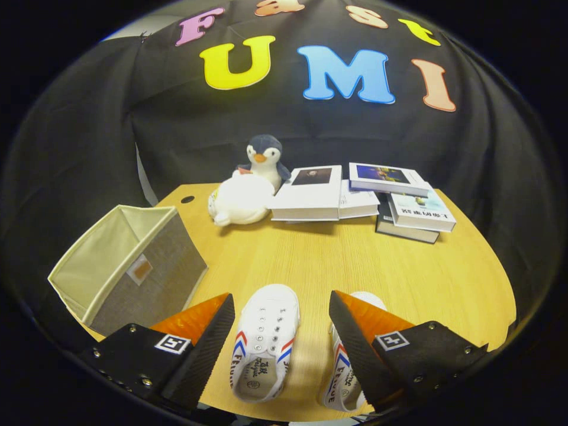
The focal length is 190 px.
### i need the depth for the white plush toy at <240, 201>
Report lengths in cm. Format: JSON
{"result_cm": 46.1}

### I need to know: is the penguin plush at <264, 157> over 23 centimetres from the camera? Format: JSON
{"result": true}

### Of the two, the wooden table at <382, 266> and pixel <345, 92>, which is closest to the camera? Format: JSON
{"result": "wooden table at <382, 266>"}

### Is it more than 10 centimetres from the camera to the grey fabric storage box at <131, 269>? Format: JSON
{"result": true}

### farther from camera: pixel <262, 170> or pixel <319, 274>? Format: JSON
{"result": "pixel <262, 170>"}

